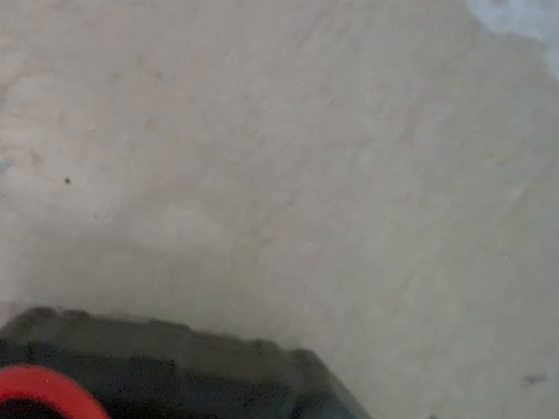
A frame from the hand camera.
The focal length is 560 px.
Question: What distance separates the spot at pixel [182, 145] from the camera? [centimeters]
Answer: 10.0 centimetres.

Question: camera to the spot at pixel [349, 173] distance pls
[centimeters]
Answer: 10.3 centimetres.

Question: Next, the distance between the spot at pixel [327, 73] and the spot at pixel [349, 173]. [centimeters]
Answer: 1.6 centimetres.

Question: For this image, determine the depth of the spot at pixel [424, 138]. [centimeters]
Answer: 10.5 centimetres.

